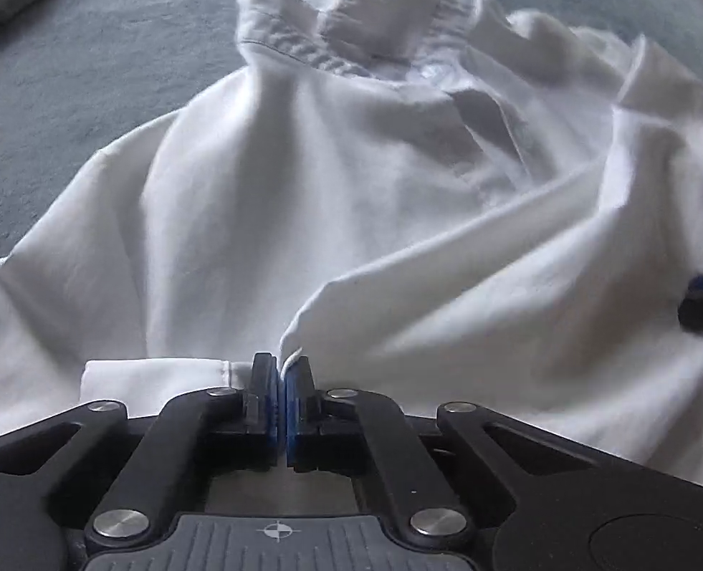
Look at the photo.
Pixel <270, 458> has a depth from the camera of 0.103 m.
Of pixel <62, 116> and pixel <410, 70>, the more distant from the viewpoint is pixel <410, 70>.
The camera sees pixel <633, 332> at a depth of 0.206 m.
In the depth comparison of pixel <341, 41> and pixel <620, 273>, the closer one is pixel <620, 273>.
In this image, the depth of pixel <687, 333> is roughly 0.206 m.
